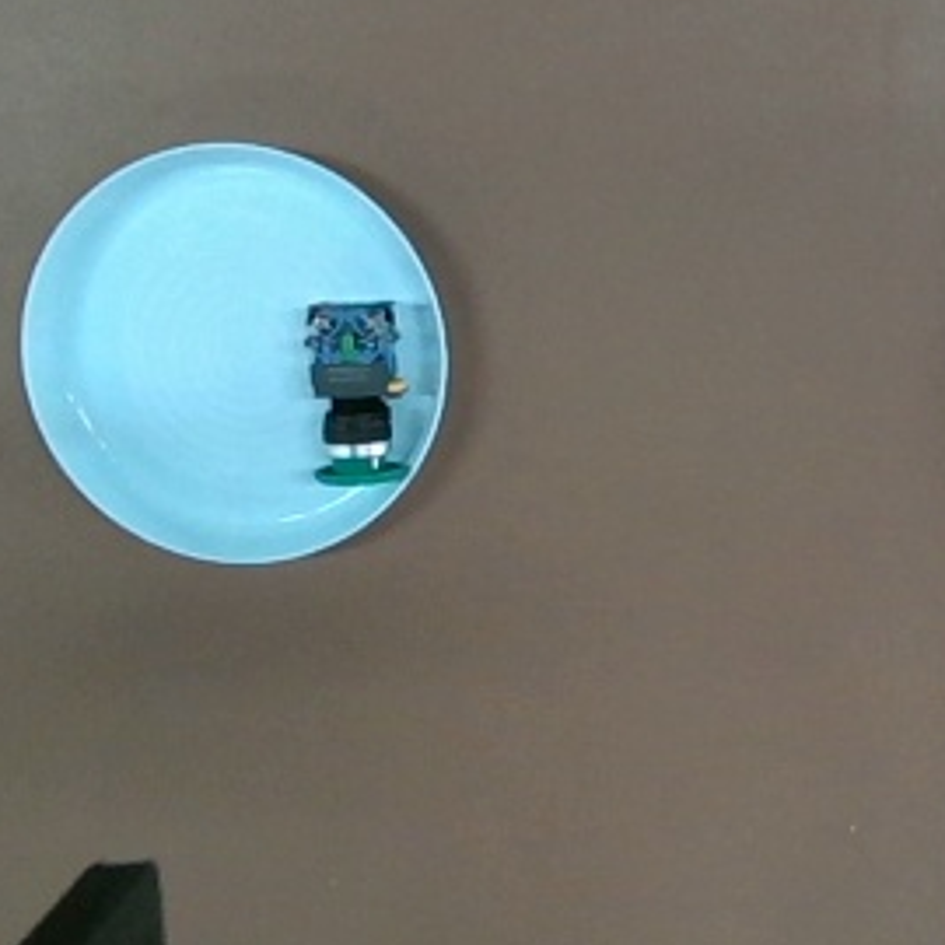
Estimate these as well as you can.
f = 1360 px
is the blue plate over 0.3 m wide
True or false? False
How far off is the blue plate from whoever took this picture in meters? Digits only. 0.601
